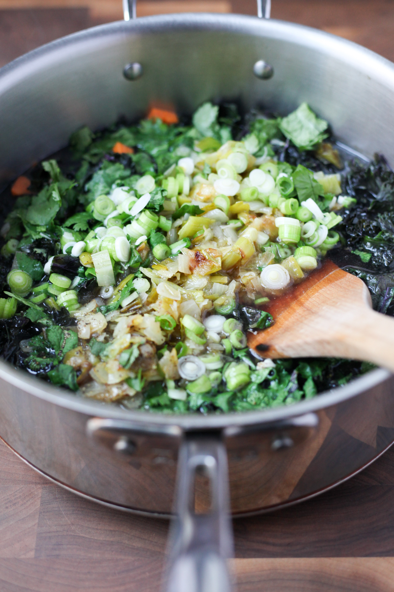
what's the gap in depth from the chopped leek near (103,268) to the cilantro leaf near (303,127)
7.1 cm
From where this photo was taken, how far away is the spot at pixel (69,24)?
54.6 cm
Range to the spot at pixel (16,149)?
44.8 cm
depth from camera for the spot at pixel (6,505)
34.6 cm
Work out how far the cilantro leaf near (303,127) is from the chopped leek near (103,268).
17.3 cm
